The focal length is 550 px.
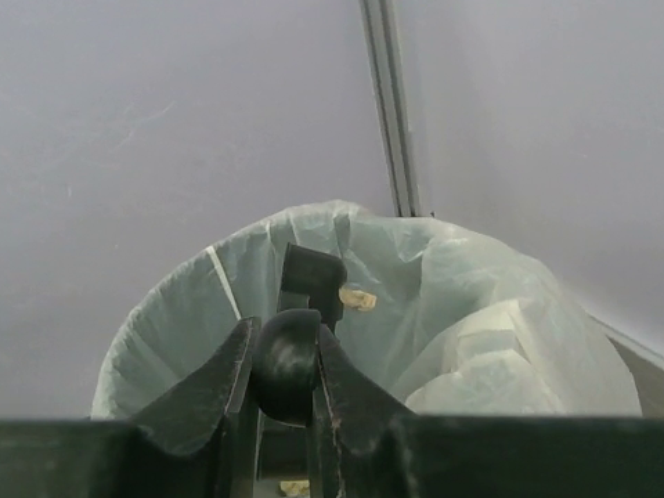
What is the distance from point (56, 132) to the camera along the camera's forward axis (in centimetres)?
56.7

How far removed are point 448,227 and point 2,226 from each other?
493 mm

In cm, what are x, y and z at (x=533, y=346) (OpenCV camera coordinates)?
(8.5, 4.1, 23.5)

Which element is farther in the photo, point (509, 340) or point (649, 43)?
point (649, 43)

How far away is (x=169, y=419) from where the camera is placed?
0.255 ft

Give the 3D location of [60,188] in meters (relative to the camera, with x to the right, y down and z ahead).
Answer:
(-0.307, -0.068, 0.593)

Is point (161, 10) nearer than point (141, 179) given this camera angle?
Yes

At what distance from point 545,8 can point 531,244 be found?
0.276 meters

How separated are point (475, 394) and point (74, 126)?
0.525m

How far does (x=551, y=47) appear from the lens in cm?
52.6

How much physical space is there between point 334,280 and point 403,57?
569 millimetres

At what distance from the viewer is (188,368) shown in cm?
38.8

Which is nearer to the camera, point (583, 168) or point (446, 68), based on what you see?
point (583, 168)

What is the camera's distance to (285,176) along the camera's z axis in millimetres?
741

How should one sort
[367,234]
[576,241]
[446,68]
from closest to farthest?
[367,234] → [576,241] → [446,68]

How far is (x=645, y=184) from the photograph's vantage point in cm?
51.0

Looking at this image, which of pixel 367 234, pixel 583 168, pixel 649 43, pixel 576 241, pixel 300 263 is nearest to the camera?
pixel 300 263

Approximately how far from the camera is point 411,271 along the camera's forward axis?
0.365 m

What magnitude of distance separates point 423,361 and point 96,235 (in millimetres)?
480

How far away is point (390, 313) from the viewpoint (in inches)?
15.54

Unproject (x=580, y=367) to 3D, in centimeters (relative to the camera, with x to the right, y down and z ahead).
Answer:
(11.0, 5.3, 24.9)

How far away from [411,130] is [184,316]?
494 mm

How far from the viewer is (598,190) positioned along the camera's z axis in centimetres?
55.7
